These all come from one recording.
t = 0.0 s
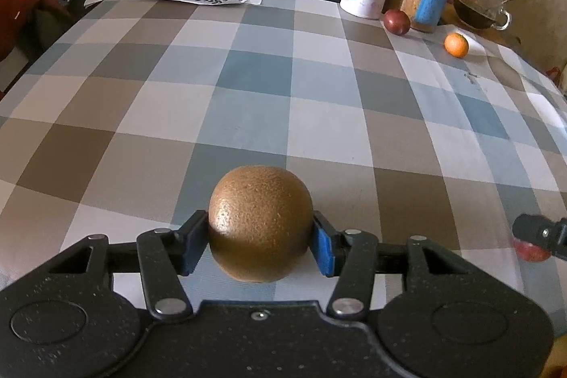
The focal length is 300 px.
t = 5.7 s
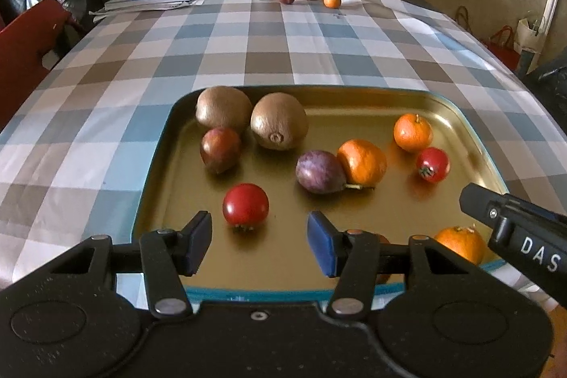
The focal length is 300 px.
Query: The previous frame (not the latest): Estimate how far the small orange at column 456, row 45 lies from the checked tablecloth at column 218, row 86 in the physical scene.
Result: 0.340 m
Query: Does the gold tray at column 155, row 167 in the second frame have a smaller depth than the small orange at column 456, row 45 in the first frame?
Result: yes
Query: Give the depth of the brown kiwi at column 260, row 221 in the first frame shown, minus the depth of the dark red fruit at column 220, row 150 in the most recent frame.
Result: -0.132 m
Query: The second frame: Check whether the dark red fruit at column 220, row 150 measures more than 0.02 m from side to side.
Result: yes
